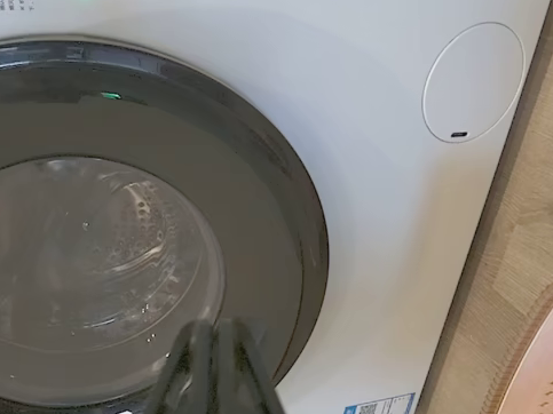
[INFO] depth at the spot at pixel column 85, row 313: 57.0 centimeters
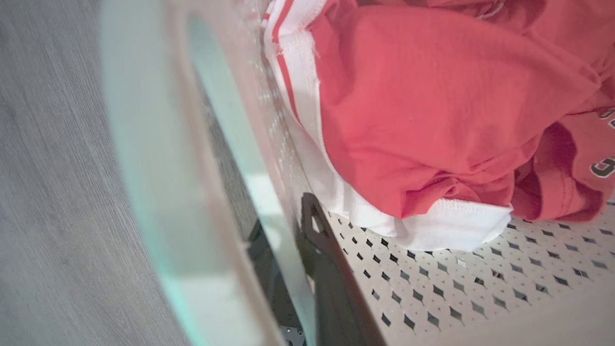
[INFO] depth at the red jersey at column 434, row 109: 12.5 centimeters
